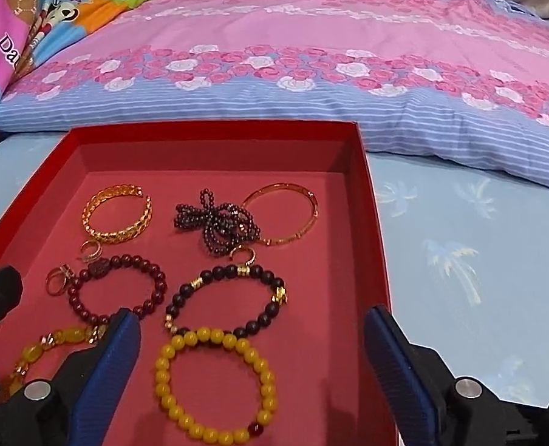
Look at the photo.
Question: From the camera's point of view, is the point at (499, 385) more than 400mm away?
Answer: No.

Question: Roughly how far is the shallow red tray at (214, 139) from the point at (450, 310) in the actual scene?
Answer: ~211mm.

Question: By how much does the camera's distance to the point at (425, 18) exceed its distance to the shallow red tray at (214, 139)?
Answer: ~284mm.

